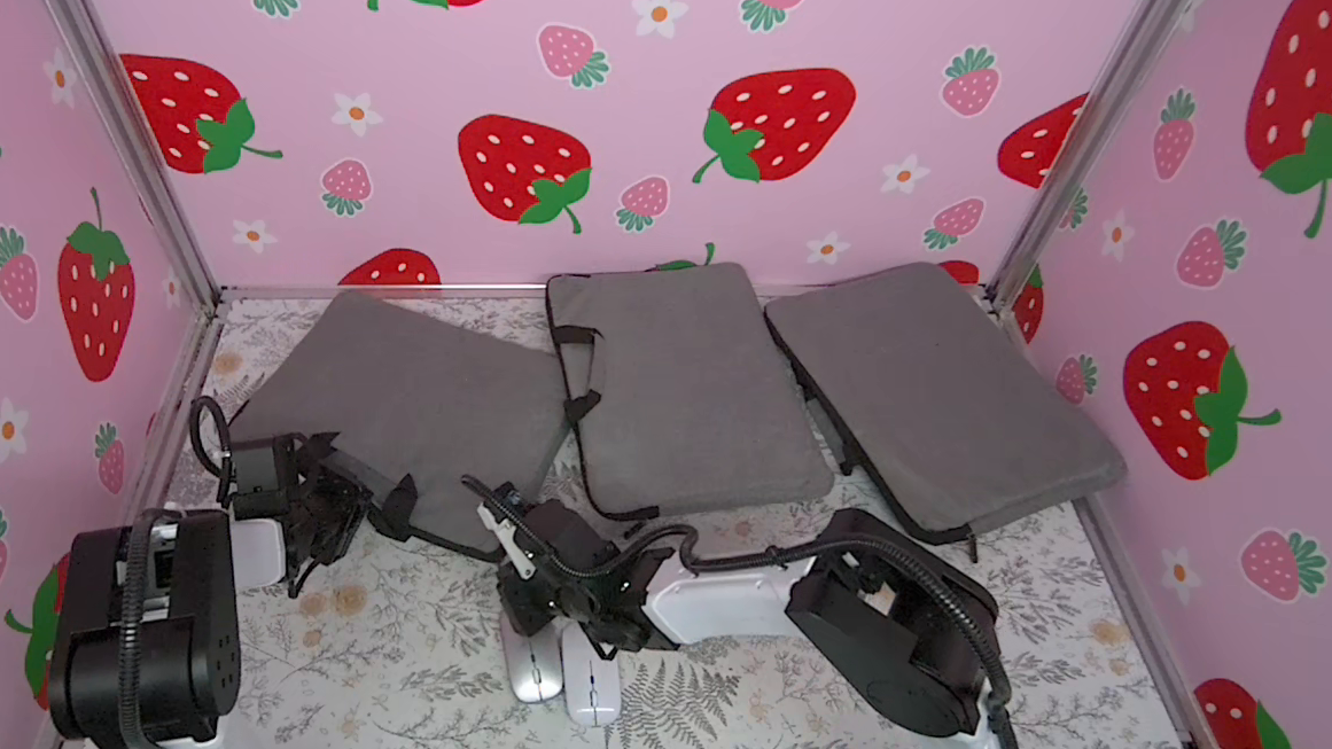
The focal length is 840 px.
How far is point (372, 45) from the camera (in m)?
0.966
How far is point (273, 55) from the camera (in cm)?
97.8
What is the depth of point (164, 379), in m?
1.183
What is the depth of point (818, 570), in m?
0.563
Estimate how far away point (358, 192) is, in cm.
114.2
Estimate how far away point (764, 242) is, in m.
1.211
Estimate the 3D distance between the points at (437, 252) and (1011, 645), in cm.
87.0
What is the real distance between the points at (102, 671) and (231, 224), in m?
0.818
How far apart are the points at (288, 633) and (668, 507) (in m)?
0.447
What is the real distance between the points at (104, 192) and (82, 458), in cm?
32.0
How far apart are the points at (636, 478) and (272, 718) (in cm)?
46.6
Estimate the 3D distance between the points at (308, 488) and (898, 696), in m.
0.617
